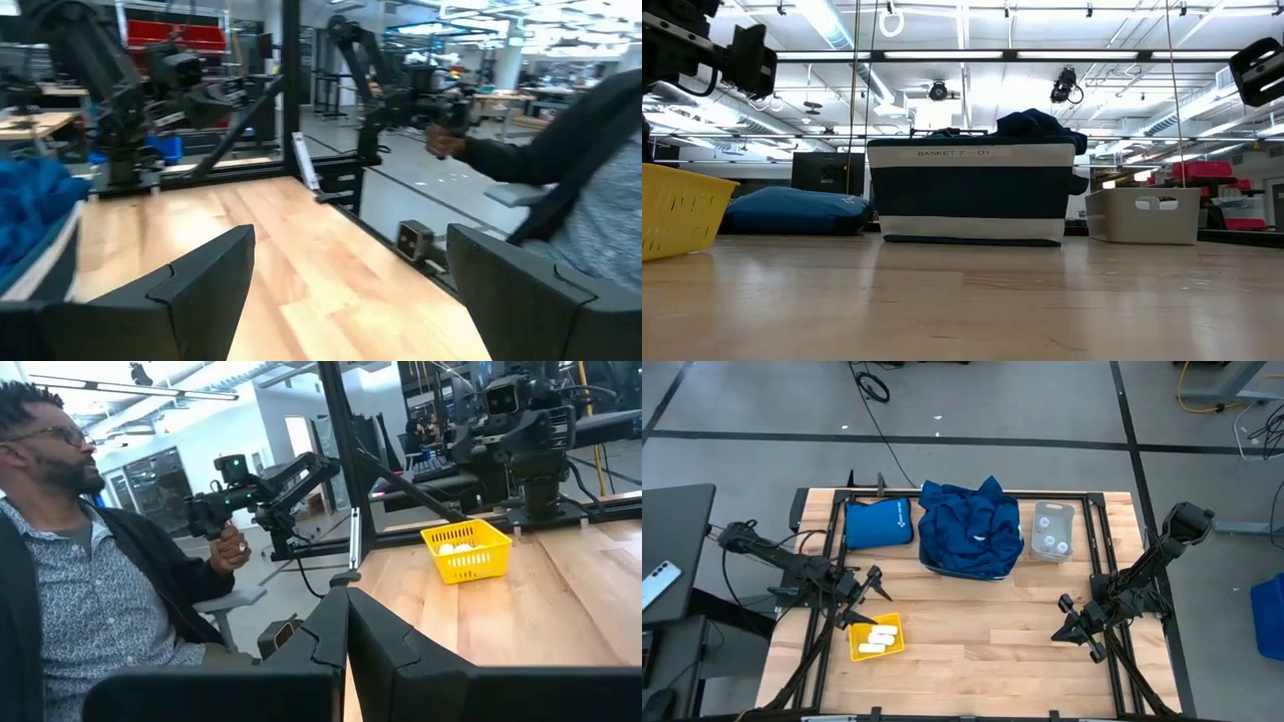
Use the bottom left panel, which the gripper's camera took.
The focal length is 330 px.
Operator question: is the yellow tray seen at (463, 552) on the right of the gripper?
=> Yes
remaining end effector advance to the yellow tray seen at (463, 552)? Give it in cm.
=> 36.3
